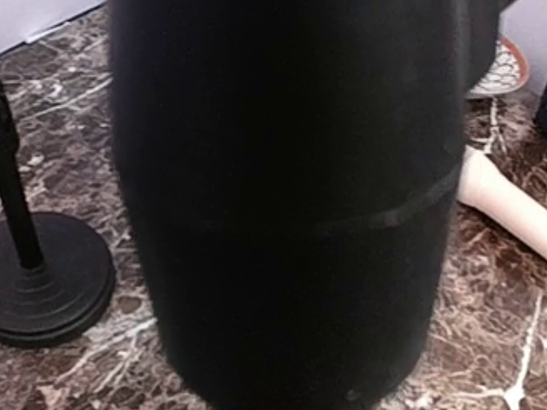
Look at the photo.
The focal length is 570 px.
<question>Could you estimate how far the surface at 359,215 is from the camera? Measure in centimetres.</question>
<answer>3.8 centimetres.</answer>
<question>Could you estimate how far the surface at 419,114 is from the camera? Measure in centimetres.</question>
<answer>3.6 centimetres.</answer>
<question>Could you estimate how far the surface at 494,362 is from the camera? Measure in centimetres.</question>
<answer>37.5 centimetres.</answer>
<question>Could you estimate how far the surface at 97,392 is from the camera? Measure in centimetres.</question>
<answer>33.1 centimetres.</answer>
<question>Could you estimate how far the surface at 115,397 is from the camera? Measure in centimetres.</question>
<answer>33.0 centimetres.</answer>
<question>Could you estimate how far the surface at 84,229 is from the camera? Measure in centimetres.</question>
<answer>40.3 centimetres.</answer>
